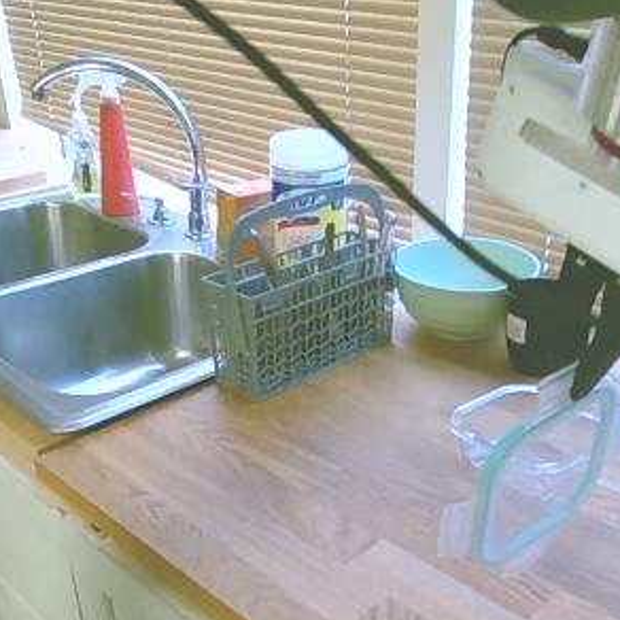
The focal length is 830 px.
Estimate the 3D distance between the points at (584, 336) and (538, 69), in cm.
14.8
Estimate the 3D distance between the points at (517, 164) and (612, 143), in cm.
7.9
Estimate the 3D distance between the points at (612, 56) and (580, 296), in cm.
14.1
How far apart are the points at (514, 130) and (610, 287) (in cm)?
10.0
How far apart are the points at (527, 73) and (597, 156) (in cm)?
5.9
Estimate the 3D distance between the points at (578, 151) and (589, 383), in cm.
13.6
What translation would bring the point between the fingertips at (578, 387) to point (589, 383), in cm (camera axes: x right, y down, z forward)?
0.1, -0.2, -1.9
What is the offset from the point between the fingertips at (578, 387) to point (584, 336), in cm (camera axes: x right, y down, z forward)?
-0.4, -2.9, -3.1
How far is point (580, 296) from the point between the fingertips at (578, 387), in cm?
6.7
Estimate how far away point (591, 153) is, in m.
0.418
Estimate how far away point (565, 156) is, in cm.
43.1
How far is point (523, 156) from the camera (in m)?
0.452
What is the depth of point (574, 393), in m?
0.497
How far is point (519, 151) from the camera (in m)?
0.453
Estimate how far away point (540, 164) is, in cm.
44.4
